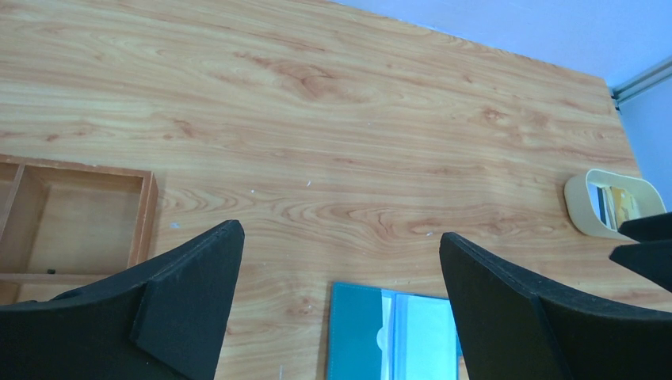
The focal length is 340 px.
Query: Figure out whether the spot at pixel column 331, row 178 or the spot at pixel column 610, row 332 is nearer the camera.
Result: spot at pixel column 610, row 332
Query: whats closer to the camera the spot at pixel column 640, row 317 or the spot at pixel column 408, row 66
Result: spot at pixel column 640, row 317
Query: Camera distance of the spot at pixel column 140, row 115, in millimetres? Number only.
Result: 351
Query: Which is closest to the camera between the spot at pixel column 347, row 279 and the spot at pixel column 211, row 324?
Result: spot at pixel column 211, row 324
Query: What's the as-the-crow-flies distance from the spot at pixel column 140, row 115 to the spot at pixel column 331, row 178, in millimetres? Number only.
Result: 214
Query: How long would a straight line from the spot at pixel column 640, row 317 to the spot at pixel column 408, row 66 be, in millimetres? Number only.
Result: 521
